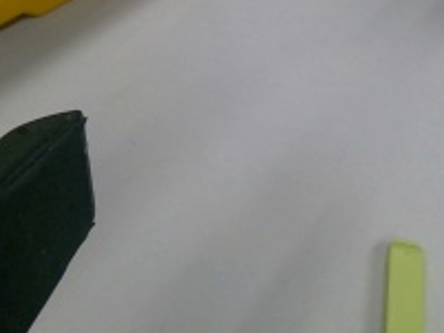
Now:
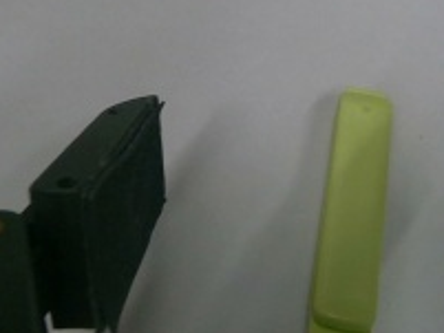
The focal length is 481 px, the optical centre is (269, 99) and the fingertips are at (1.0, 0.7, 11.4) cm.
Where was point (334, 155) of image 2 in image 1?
[388, 284]
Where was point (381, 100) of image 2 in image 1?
[417, 247]
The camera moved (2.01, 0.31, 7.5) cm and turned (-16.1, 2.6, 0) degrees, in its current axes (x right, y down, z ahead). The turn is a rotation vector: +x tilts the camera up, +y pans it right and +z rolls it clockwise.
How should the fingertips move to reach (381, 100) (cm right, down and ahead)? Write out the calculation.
In image 1: (417, 247)
Lens distortion: small
Corrected for the turn = (417, 247) rotated by (16.1, -2.6, 0) degrees = (387, 106)
Disparity in x = 387 − 381 = 6 px, too small to triangulate
Estimated depth ≈ 12.0 cm
Right of the camera = (x − centre x) × depth / focal length = (381 − 269) × 12.0 / 481 = 2.8 cm
Down from the camera = (y − centre y) × depth / focal length = (100 − 99) × 12.0 / 481 = 0.0 cm
Offset = (right, down, depth) − fingertips = (2.8, 0.0, 12.0) − (1.0, 0.7, 11.4) = (1.8, -0.7, 0.6) cm
Between the fingers? maybe
